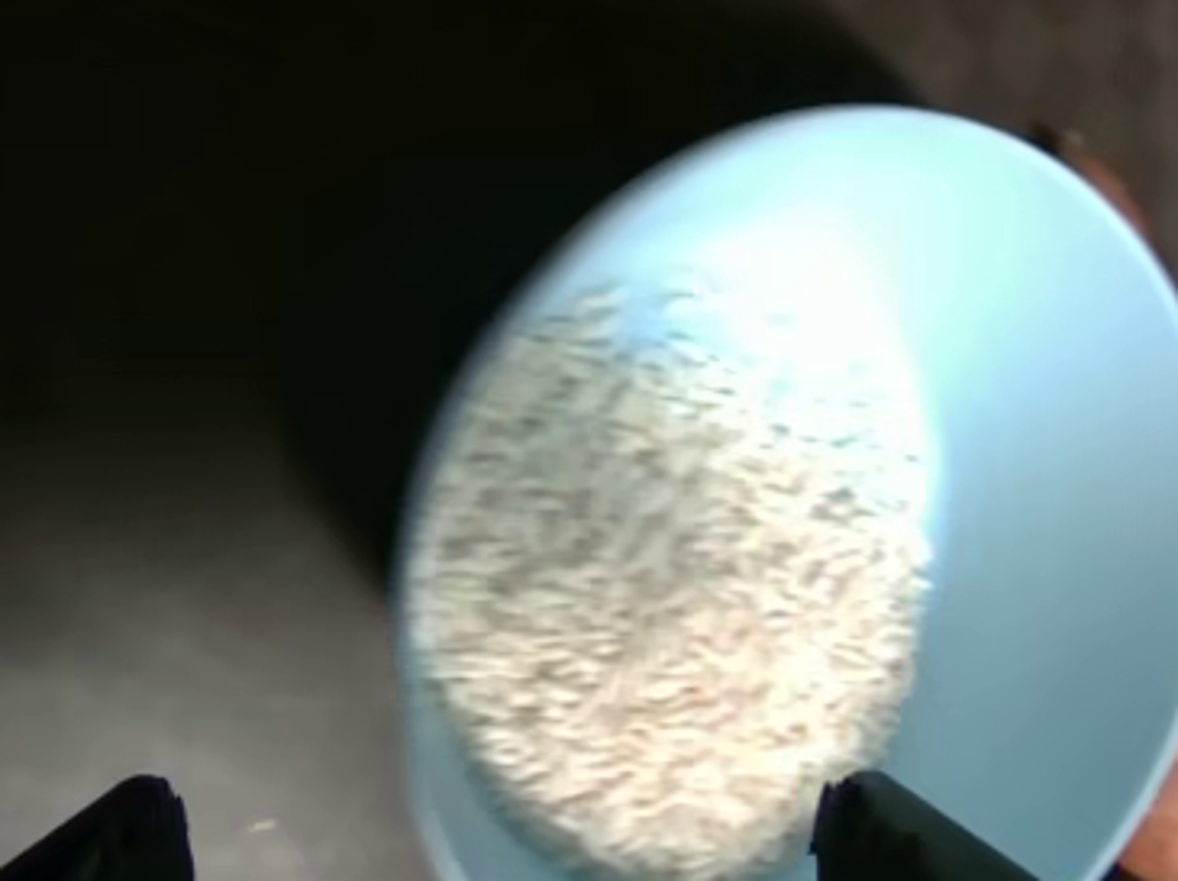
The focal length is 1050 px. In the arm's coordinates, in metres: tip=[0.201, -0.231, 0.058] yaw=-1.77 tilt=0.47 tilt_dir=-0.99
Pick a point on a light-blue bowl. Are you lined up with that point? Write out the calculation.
Light-blue bowl: pixel (979, 253)
Where the gripper would land: (338, 635)
Offset right in the image: about 0.081 m
Offset up in the image: about 0.056 m
Image right, in the arm's axes = (cos(yaw), sin(yaw)) = (cos(-1.77), sin(-1.77)) = (-0.198, -0.980)
Image up, in the arm's axes = (-sin(yaw), cos(yaw)) = (0.980, -0.198)
Move = offset right * image right + offset up * image up = 0.081 * (-0.198, -0.980) + 0.056 * (0.980, -0.198) = (0.039, -0.090) m
New position = tip + move = (0.201, -0.231) + (0.039, -0.090) = (0.240, -0.321) m
Length of the move = sqrt(0.039^2 + (-0.090)^2) = 0.098 m
Lined up (within 0.02 m)? 0.098 >= 0.02, so no
